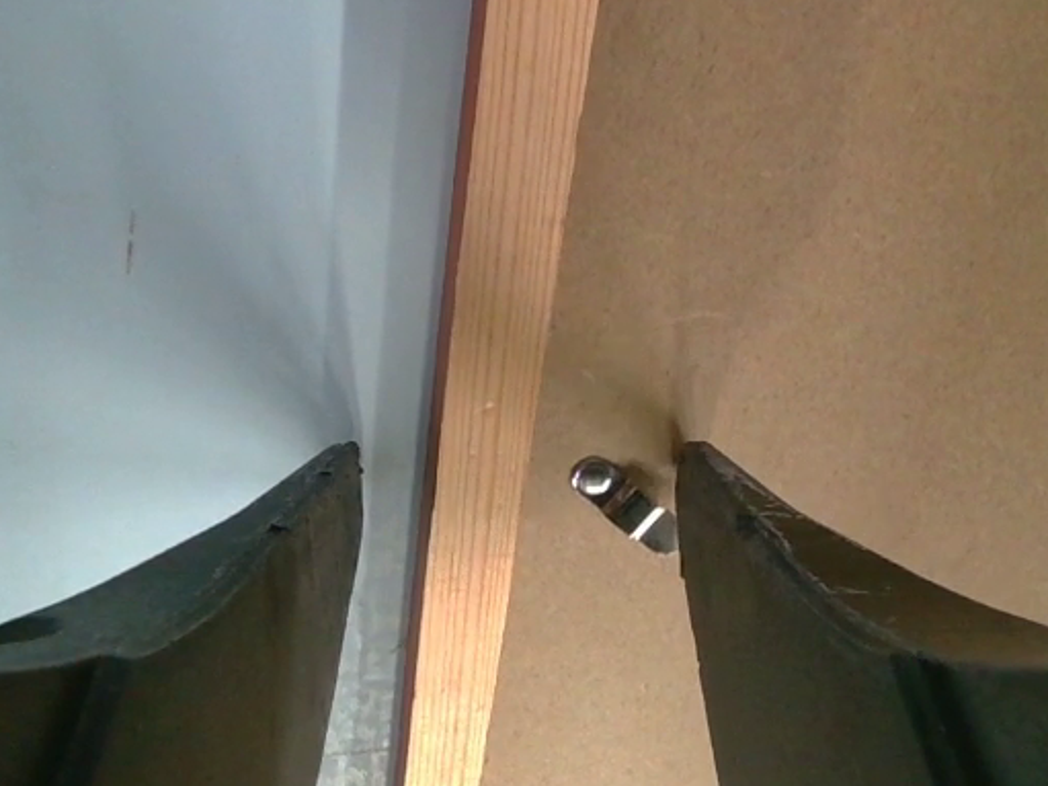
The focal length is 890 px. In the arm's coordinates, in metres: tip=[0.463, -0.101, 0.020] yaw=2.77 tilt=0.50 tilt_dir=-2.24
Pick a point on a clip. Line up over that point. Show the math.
Clip: pixel (626, 499)
Where the gripper would land: (515, 468)
Offset right in the picture ≈ 0.020 m
Offset up in the picture ≈ -0.010 m
Picture right, in the arm's axes = (cos(yaw), sin(yaw)) = (cos(2.77), sin(2.77)) = (-0.932, 0.363)
Picture up, in the arm's axes = (-sin(yaw), cos(yaw)) = (-0.363, -0.932)
Move = offset right · picture right + offset up · picture up = 0.020 · (-0.932, 0.363) + (-0.010) · (-0.363, -0.932) = (-0.015, 0.017) m
Target = tip + move = (0.463, -0.101) + (-0.015, 0.017) = (0.448, -0.084) m
Distance to move = √((-0.015)² + 0.017²) = 0.023 m
Lined up before moving (within 0.02 m)? 0.023 ≥ 0.02, so no
